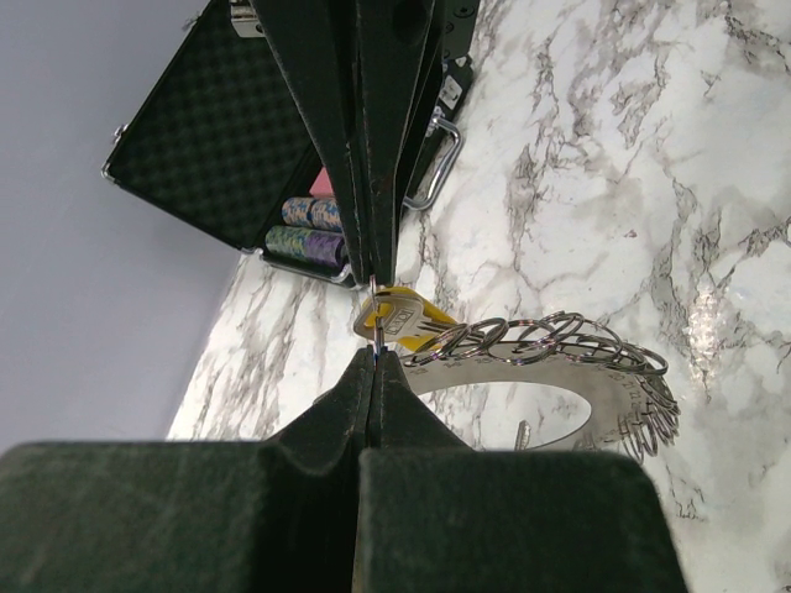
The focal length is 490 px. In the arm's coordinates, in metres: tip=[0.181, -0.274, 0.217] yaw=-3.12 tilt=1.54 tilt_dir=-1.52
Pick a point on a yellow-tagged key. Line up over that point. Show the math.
Yellow-tagged key: pixel (399, 303)
Where the gripper would land: (621, 499)
Offset right in the image ~ 0.010 m (as if seen from straight overhead; perspective puts the point's pixel left of the landing spot)
Offset up in the image ~ 0.016 m
Image right, in the arm's axes = (cos(yaw), sin(yaw)) = (cos(-3.12), sin(-3.12)) = (-1.000, -0.022)
Image up, in the arm's axes = (-sin(yaw), cos(yaw)) = (0.022, -1.000)
Move = offset right * image right + offset up * image up = 0.010 * (-1.000, -0.022) + 0.016 * (0.022, -1.000) = (-0.010, -0.016) m
New position = tip + move = (0.181, -0.274) + (-0.010, -0.016) = (0.171, -0.290) m
Length of the move = sqrt((-0.010)**2 + (-0.016)**2) = 0.019 m
Lined up before the move (within 0.02 m)? 0.019 < 0.02, so yes
